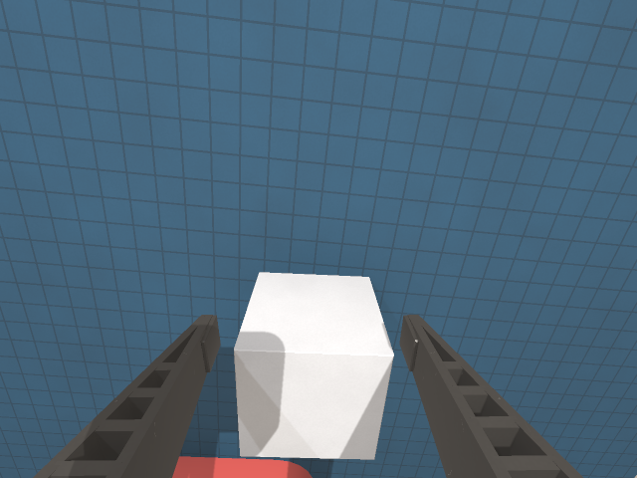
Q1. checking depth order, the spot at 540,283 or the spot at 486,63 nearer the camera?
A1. the spot at 486,63

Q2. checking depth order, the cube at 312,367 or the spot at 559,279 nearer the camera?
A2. the cube at 312,367

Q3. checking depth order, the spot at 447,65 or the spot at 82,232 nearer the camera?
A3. the spot at 447,65

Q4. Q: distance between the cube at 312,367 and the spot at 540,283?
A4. 0.14 m

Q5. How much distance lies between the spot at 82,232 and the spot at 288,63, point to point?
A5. 0.13 m

